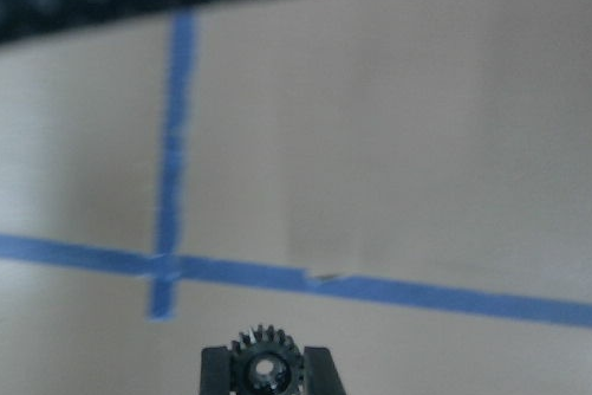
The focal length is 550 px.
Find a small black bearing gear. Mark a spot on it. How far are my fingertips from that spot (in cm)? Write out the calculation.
Where the fingertips would meet: pixel (265, 381), depth ≈ 16.0 cm
Small black bearing gear: pixel (268, 362), depth ≈ 14.8 cm
Forward = object depth - fingertip depth = 14.8 - 16.0 = -1.2 cm
Right of the fingertips ≈ 0.0 cm
Down from the fingertips ≈ -0.9 cm
Total distance = √(forward² + right² + down²) = √((-1.2)² + 0.0² + (-0.9)²) = 1.5 cm
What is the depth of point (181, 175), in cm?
20.8
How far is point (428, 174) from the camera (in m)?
0.21
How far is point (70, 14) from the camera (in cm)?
9.5
